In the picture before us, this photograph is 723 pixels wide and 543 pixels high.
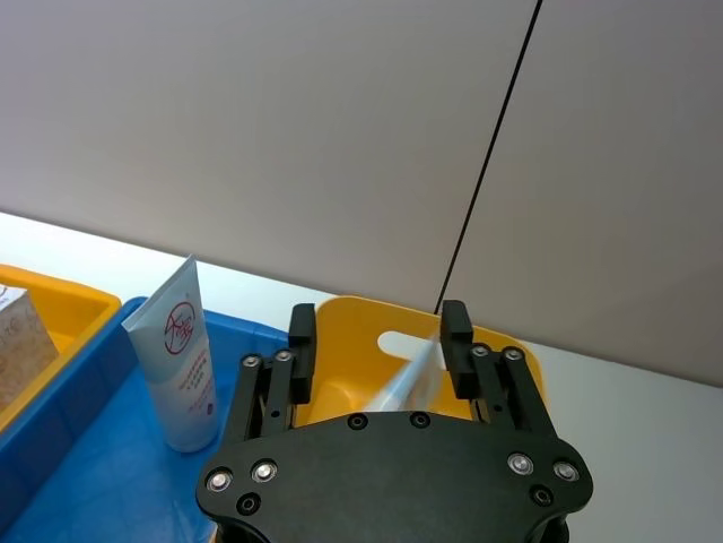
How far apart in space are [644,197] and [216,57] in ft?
1.382

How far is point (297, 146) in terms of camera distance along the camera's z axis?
44.3 centimetres

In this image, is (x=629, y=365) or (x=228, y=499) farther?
(x=629, y=365)

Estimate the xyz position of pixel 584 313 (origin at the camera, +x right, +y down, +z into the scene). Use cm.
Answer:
(26.1, 5.2, 52.1)

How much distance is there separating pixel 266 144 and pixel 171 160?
0.394 ft

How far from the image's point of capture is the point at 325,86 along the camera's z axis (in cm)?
39.9

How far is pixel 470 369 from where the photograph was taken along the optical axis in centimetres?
15.5

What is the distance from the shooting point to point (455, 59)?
0.366m

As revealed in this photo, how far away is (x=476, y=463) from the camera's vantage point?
0.359 ft

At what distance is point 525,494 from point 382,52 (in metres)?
0.359

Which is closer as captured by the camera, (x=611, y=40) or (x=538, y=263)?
(x=611, y=40)

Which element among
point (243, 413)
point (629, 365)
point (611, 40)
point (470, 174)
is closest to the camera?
point (243, 413)

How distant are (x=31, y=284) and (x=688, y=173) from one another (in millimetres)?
612

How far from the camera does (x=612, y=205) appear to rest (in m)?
0.429

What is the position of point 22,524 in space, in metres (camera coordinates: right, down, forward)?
(-0.251, 0.187, 0.325)

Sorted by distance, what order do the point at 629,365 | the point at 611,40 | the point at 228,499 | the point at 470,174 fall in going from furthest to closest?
the point at 629,365 → the point at 470,174 → the point at 611,40 → the point at 228,499

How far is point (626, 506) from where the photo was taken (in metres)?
0.425

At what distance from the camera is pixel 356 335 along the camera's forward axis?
0.420 metres

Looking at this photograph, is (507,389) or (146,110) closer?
(507,389)

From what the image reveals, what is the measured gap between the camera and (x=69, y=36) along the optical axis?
0.428m

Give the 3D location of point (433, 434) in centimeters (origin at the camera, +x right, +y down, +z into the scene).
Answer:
(1.8, 4.3, 11.6)

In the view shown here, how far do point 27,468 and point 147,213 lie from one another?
1.006 ft

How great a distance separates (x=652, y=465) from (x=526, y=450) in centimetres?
46.8
